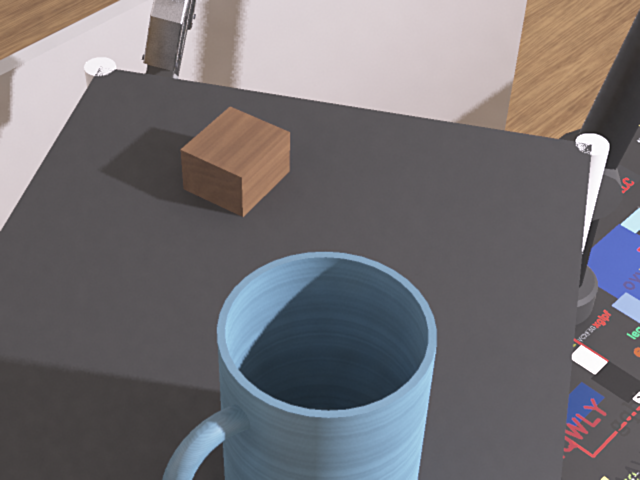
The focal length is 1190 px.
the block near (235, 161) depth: 61.3 cm
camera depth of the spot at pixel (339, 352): 50.4 cm
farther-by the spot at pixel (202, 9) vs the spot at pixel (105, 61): 59.2 cm
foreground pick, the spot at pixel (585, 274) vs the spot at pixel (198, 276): the spot at pixel (198, 276)
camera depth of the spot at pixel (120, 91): 69.8 cm
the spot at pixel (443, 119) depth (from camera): 186.6 cm
